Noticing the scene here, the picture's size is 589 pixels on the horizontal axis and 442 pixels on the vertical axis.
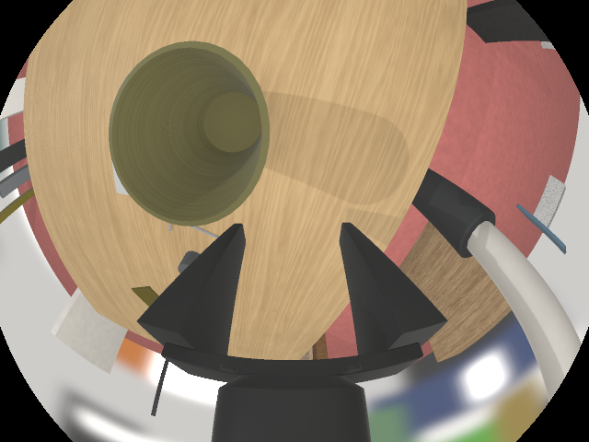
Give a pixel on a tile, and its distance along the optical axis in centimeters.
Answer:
(145, 295), 28.8 centimeters

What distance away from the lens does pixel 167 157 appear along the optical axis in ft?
0.348

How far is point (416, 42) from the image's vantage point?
0.102 metres

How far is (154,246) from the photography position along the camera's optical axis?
224mm

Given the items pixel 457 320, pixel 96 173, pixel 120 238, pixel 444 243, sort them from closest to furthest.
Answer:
pixel 96 173 < pixel 120 238 < pixel 457 320 < pixel 444 243

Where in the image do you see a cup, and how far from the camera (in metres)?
(190,133), 0.129 metres

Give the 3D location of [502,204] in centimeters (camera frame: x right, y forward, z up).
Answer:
(191.8, 104.2, 14.8)

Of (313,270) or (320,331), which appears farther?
(320,331)

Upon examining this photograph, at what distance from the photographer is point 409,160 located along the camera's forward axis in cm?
16.9

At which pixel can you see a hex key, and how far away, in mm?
[199, 229], 206 mm

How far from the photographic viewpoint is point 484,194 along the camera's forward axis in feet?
3.273

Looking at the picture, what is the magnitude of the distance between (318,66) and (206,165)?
123 mm

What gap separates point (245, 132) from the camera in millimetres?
152

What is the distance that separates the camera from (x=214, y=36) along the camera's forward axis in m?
0.104

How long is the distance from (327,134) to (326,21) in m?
0.109

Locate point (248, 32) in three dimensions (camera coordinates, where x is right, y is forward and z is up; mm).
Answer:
(-38, 106, 159)

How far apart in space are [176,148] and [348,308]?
5.897 ft

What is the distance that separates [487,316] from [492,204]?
44.19 inches

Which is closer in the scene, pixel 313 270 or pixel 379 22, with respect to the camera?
pixel 379 22

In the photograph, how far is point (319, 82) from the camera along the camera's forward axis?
13.4cm
